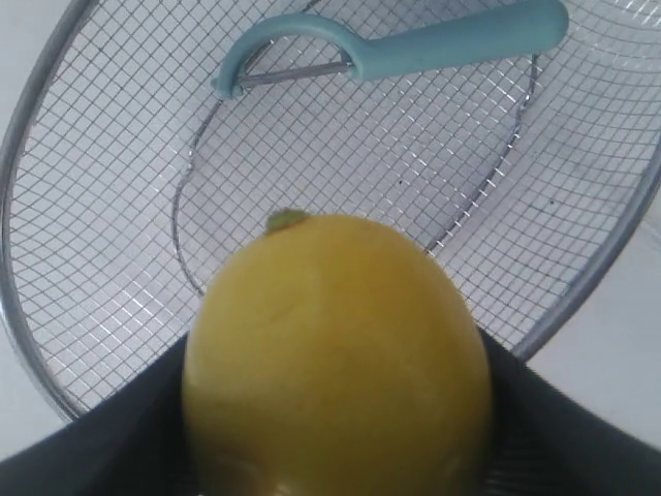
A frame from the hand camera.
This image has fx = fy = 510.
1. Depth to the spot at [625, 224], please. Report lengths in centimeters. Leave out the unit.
18.9
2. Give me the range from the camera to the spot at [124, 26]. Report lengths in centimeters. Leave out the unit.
22.3
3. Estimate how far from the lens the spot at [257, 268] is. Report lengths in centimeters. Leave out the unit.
8.8
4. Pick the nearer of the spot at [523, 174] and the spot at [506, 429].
spot at [506, 429]
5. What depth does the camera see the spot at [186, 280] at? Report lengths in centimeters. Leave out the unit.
25.1
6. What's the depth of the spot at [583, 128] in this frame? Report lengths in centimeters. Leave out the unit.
24.7
